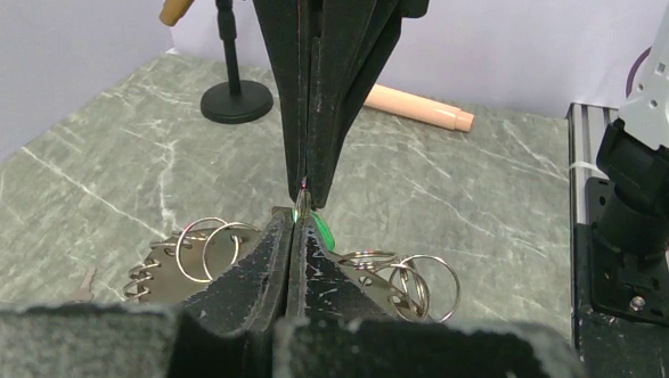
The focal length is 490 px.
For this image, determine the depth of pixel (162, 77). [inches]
32.1
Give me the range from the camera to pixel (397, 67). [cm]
80.1
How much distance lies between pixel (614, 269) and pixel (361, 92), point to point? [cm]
42.0
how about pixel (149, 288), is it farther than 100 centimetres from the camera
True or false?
false
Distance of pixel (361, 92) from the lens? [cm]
17.9
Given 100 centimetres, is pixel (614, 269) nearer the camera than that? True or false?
true
